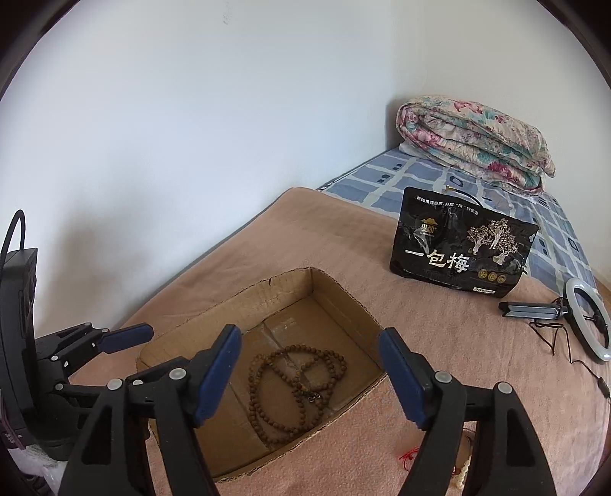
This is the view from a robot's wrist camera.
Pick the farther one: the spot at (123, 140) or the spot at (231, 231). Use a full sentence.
Measured from the camera, the farther of the spot at (123, 140) and the spot at (231, 231) is the spot at (231, 231).
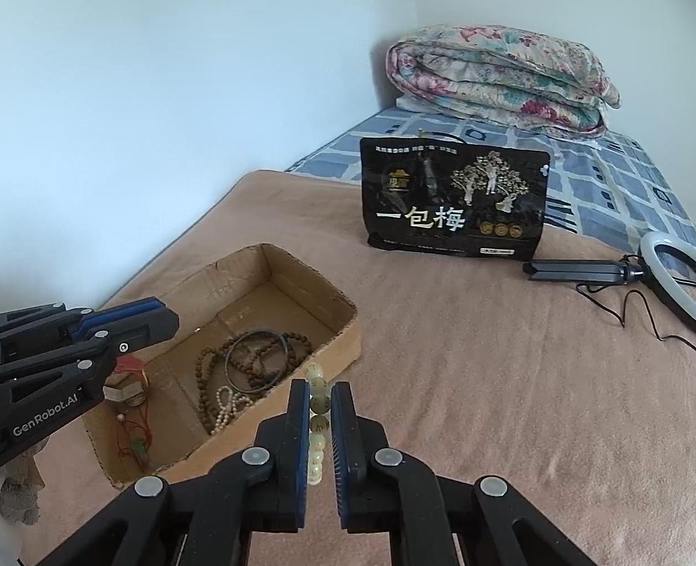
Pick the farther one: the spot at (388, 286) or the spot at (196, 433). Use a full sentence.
Measured from the camera, the farther of the spot at (388, 286) and the spot at (196, 433) is the spot at (388, 286).
